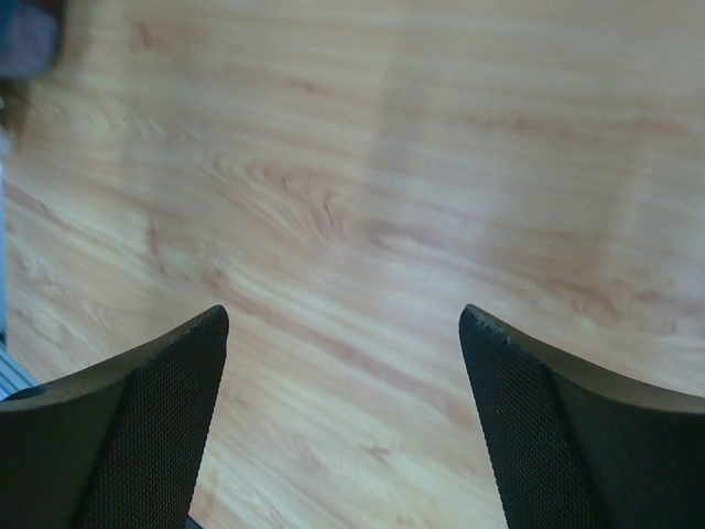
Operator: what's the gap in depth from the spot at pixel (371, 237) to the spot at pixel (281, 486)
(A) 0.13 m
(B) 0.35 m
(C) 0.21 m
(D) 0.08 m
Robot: (D)
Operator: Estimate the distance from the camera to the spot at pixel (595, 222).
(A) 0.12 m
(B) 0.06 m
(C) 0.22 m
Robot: (C)
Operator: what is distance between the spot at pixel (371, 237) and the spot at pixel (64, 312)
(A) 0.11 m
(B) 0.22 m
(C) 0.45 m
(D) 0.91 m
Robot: (C)
